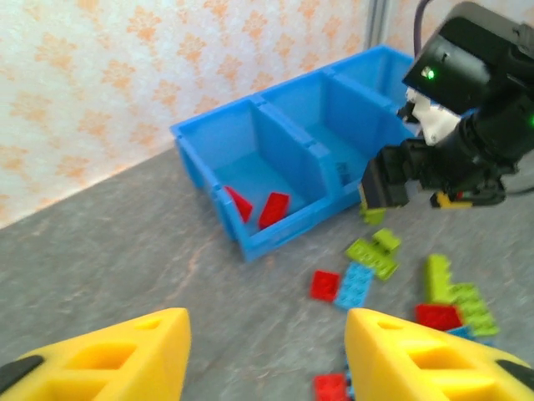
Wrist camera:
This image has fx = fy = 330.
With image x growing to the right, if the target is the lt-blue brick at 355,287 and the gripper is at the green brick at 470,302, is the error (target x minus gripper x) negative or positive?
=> negative
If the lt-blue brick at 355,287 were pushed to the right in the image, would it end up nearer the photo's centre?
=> no
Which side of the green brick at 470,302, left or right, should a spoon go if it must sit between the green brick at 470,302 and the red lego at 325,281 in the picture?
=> left
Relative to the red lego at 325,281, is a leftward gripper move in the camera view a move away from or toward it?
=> away from
